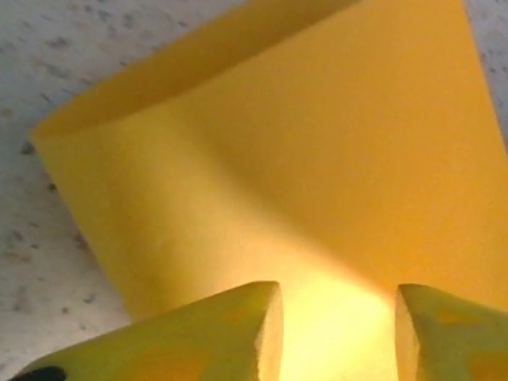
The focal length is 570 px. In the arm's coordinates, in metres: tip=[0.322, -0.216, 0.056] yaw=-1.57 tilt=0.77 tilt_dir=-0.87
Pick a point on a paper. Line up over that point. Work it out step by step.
Paper: pixel (302, 121)
Where the gripper would land: (260, 275)
Offset right in the image ≈ 0.010 m
Offset up in the image ≈ 0.031 m
Image right, in the arm's axes = (cos(yaw), sin(yaw)) = (cos(-1.57), sin(-1.57)) = (0.001, -1.000)
Image up, in the arm's axes = (-sin(yaw), cos(yaw)) = (1.000, 0.001)
Move = offset right * image right + offset up * image up = 0.010 * (0.001, -1.000) + 0.031 * (1.000, 0.001) = (0.031, -0.010) m
Goal = tip + move = (0.322, -0.216) + (0.031, -0.010) = (0.353, -0.226) m
Distance to move = sqrt(0.031^2 + (-0.010)^2) = 0.033 m
Already lined up (within 0.02 m)? 0.033 >= 0.02, so no
